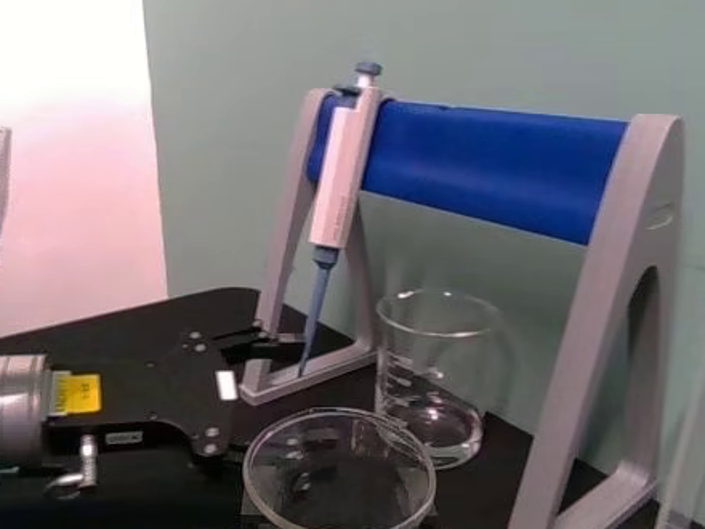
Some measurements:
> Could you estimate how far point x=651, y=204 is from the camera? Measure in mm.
Maybe 332 millimetres.
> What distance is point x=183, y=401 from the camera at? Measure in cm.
32.0 centimetres.
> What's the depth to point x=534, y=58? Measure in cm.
That's 47.2 centimetres.
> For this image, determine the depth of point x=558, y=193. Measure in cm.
I'd estimate 36.6 centimetres.
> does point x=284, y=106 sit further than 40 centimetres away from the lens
Yes
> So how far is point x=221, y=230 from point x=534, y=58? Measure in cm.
53.1 centimetres
